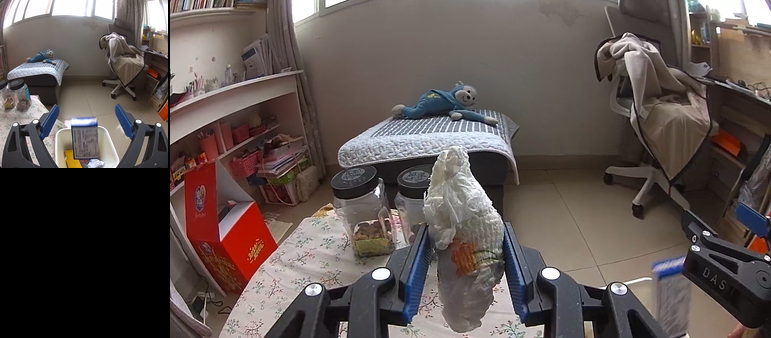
Prompt: what is distance between the blanket located at [123, 64] and the white bin located at [111, 144]
Reply in plain English.
Response: Approximately 0.684 m.

Prompt: what is distance between the point at [121, 69] and the quilted cover located at [38, 72]
Reply in plain English.
Response: Approximately 0.744 m.

Prompt: what is distance between the point at [55, 71] and the point at [106, 120]
Reply in plain English.
Response: Approximately 0.620 m.

Prompt: what is distance between the point at [123, 24] and the point at [55, 31]
Reply in plain English.
Response: Approximately 1.045 m.

Prompt: what is distance between the point at [129, 133] and the point at [61, 25]
Reply in plain English.
Response: Approximately 1.269 m.

Prompt: Which has the larger depth value, the quilted cover located at [38, 72] or the point at [55, 31]? Reply in plain English.
Response: It would be the point at [55, 31].

Prompt: From where this photo was taken, how far away is the blanket located at [123, 64]? Reply in plain English.
Response: That's 0.690 m.

Prompt: Is the camera more than 0.53 m away from the point at [61, 25]?
Response: Yes

